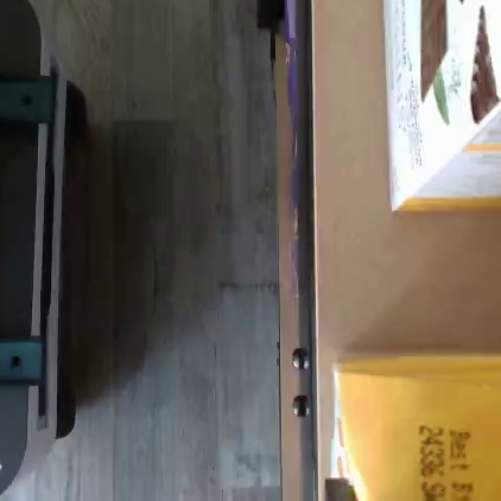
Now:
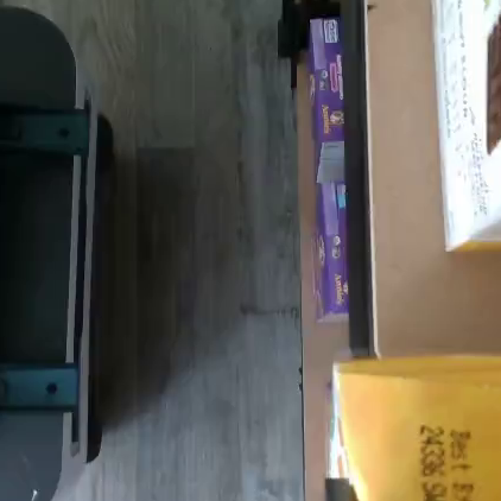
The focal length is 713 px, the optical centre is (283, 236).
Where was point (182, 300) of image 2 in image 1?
[159, 275]
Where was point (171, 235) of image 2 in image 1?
[148, 209]
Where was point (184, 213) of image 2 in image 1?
[161, 186]
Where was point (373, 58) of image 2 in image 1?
[318, 7]
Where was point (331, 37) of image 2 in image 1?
hidden
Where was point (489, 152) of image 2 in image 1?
[423, 98]
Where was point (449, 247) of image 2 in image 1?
[394, 207]
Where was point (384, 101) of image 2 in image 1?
[329, 53]
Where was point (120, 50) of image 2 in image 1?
[95, 19]
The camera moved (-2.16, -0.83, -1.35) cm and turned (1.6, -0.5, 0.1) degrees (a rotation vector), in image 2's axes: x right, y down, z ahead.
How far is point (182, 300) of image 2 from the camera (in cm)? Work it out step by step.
In image 1: (159, 275)
Lens distortion: small
Without the rotation = (159, 275) rotated by (-1.6, 0.5, -0.1) degrees = (165, 295)
Parallax in x = 165 - 182 = -17 px
Pixels from centre = 165 - 283 = -118 px
Depth = (focal length * move right - pixels from centre * move ahead) / parallax = (713 * (-2.16) - (-118) * (-1.35)) / (-17) = (-1540.08 - 159.3) / (-17) = -1699.38 / (-17) = 100.0 cm
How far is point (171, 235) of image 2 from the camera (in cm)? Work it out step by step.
In image 1: (148, 209)
Lens distortion: small
Without the rotation = (148, 209) rotated by (-1.6, 0.5, -0.1) degrees = (154, 229)
Parallax in x = 154 - 171 = -17 px
Pixels from centre = 154 - 283 = -129 px
Depth = (focal length * move right - pixels from centre * move ahead) / parallax = (713 * (-2.16) - (-129) * (-1.35)) / (-17) = (-1540.08 - 174.15) / (-17) = -1714.23 / (-17) = 100.8 cm
